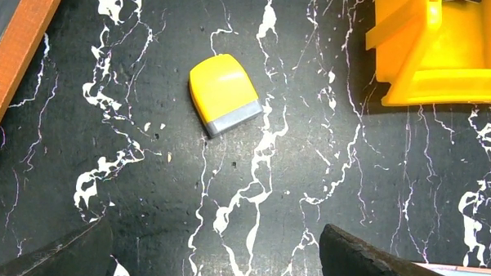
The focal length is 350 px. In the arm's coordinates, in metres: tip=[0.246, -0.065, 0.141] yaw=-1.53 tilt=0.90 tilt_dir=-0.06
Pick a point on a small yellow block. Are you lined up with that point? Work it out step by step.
Small yellow block: pixel (223, 92)
Where the gripper would land if lowered vertically: (193, 212)
Offset right in the image ≈ 0.020 m
Offset up in the image ≈ 0.088 m
Image right, in the arm's axes = (cos(yaw), sin(yaw)) = (cos(-1.53), sin(-1.53)) = (0.041, -0.999)
Image up, in the arm's axes = (-sin(yaw), cos(yaw)) = (0.999, 0.041)
Move = offset right × image right + offset up × image up = 0.020 × (0.041, -0.999) + 0.088 × (0.999, 0.041) = (0.089, -0.016) m
New position = tip + move = (0.246, -0.065) + (0.089, -0.016) = (0.335, -0.081) m
Distance to move = √(0.089² + (-0.016)²) = 0.090 m
Lined up (within 0.02 m)? 0.090 ≥ 0.02, so no
